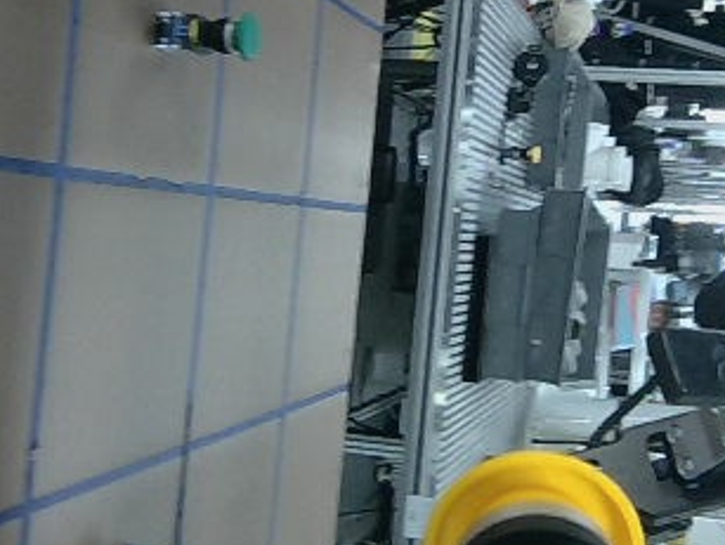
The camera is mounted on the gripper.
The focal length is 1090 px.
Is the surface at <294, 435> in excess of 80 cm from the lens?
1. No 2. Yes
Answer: 2.
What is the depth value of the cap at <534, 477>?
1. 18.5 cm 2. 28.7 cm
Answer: 1.
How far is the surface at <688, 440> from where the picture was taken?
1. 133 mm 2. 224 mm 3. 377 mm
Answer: 3.
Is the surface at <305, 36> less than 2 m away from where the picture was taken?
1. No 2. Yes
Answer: 2.
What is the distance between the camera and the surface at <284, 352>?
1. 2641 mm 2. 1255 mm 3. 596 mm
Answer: 2.
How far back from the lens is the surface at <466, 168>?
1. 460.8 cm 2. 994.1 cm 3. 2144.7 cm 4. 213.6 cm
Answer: 4.
